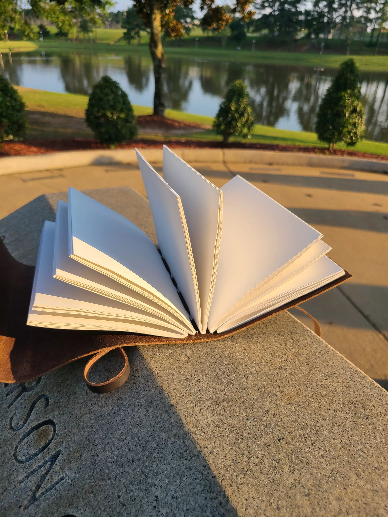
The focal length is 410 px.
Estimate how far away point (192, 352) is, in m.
0.35
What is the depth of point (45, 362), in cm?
32.3
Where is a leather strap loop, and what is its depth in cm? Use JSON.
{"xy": [111, 381], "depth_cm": 32.0}
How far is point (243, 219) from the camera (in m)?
0.38
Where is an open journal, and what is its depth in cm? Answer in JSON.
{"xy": [188, 262], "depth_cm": 32.0}
